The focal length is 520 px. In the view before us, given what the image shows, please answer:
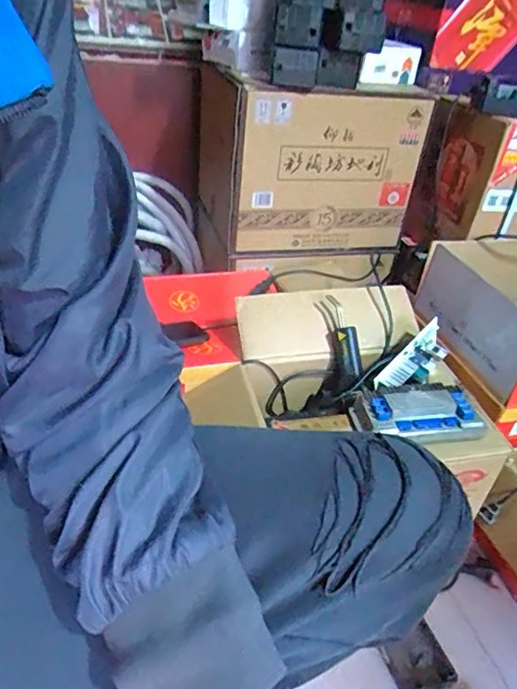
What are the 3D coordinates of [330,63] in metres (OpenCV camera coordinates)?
(0.115, -0.448, 0.833)

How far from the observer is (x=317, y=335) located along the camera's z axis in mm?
826

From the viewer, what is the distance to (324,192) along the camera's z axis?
38.75 inches

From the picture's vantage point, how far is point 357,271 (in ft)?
3.426

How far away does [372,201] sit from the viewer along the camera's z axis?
101.1 centimetres

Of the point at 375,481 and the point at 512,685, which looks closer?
the point at 375,481

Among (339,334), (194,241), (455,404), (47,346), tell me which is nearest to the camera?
(47,346)

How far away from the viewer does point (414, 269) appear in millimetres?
1070

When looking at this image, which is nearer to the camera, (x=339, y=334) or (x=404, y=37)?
(x=339, y=334)

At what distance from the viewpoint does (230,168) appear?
936 millimetres

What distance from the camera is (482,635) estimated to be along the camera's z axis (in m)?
0.785

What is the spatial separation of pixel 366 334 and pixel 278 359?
0.156m

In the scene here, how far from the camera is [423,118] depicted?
91.6 cm

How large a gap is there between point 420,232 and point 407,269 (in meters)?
0.079

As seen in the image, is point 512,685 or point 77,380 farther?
point 512,685

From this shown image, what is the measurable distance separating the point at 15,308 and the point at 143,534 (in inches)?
5.39

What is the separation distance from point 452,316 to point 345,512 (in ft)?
2.200

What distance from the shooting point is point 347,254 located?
1.045 meters

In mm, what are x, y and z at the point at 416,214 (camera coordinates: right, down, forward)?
(318, -262, 1057)

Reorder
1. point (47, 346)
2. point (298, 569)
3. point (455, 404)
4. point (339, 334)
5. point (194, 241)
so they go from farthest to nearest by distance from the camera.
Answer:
1. point (194, 241)
2. point (339, 334)
3. point (455, 404)
4. point (298, 569)
5. point (47, 346)

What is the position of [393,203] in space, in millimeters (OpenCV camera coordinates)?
(262, -274, 1013)

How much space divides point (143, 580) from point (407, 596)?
0.175 metres

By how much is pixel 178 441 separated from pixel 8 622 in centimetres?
13.8
